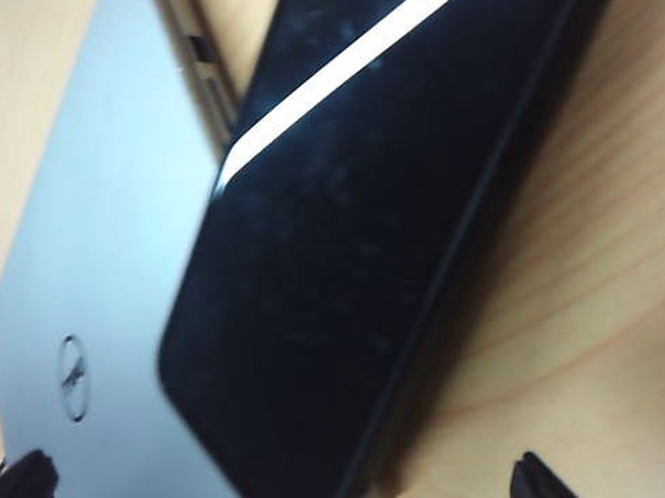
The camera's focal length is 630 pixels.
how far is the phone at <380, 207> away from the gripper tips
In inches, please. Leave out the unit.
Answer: 2.3
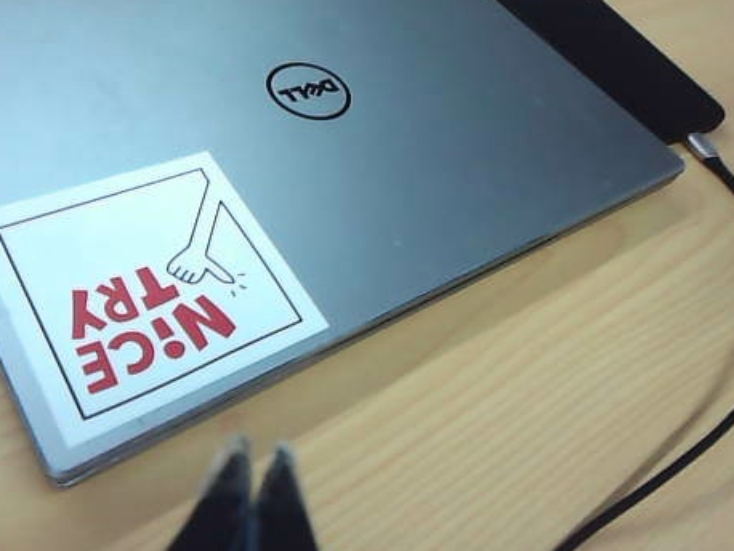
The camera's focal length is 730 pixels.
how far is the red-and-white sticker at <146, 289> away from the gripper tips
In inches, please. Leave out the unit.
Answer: 6.1
